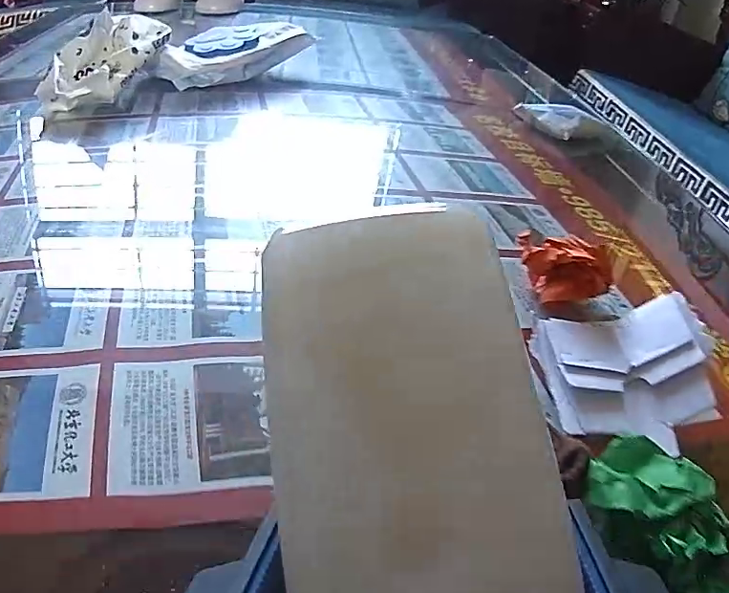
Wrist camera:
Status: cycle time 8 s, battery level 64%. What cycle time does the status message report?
8 s
What's the camera depth reading for the green paper wad near x=663, y=515?
18.3 centimetres
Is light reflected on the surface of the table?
Yes, it is.
Would you say the orange-red wad near x=563, y=266 sits under 20 centimetres away from the camera?
no
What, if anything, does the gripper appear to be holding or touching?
A pale beige, rounded rectangular object appears at the gripper, although it is unclear whether it is being held or is part of the gripper itself.
What is the direct line distance between the green paper wad near x=663, y=515 and the orange-red wad near x=563, y=266?
16.6 centimetres
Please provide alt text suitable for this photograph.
A pale, rounded rectangular object stands in front of a glossy table scattered with crumpled paper and packaging.
